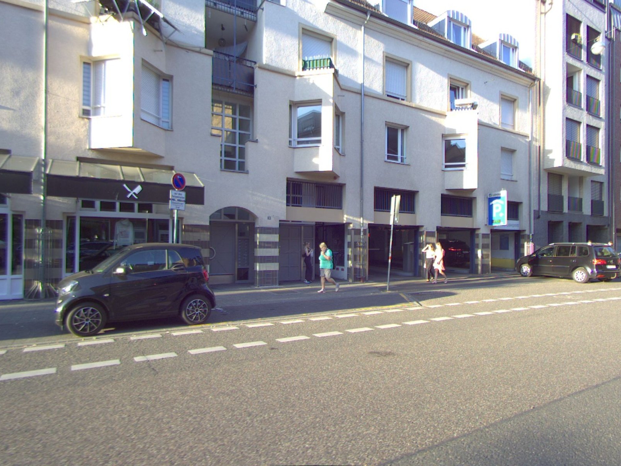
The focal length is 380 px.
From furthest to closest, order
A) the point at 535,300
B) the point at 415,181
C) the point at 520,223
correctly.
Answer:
the point at 520,223, the point at 415,181, the point at 535,300

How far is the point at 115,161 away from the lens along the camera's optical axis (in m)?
11.4

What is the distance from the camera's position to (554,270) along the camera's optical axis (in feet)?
55.6

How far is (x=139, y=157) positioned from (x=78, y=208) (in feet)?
7.08

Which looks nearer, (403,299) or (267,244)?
(403,299)

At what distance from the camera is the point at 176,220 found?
12.2 m

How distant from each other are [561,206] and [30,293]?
26.5 m

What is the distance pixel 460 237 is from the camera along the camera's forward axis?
2530 cm

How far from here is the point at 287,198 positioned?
50.5ft

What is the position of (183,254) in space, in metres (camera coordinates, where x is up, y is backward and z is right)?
(-0.41, -7.71, -2.54)

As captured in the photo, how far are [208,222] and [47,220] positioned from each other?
16.1ft

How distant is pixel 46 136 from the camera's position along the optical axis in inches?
408

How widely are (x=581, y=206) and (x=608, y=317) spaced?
2073 centimetres

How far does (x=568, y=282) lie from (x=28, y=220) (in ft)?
59.9

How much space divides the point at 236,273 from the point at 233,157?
4581 millimetres

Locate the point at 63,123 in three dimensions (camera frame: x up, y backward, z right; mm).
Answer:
(2877, -10591, -6735)

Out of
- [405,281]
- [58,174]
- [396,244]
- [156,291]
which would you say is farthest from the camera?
[396,244]

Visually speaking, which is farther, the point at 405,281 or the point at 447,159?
the point at 447,159

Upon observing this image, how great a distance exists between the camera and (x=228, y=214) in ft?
55.3

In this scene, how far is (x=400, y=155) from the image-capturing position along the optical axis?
1724 centimetres

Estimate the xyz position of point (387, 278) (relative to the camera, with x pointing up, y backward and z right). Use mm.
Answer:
(-1806, -15748, 3187)

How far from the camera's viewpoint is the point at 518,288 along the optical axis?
42.9 feet

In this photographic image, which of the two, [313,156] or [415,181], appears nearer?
[313,156]
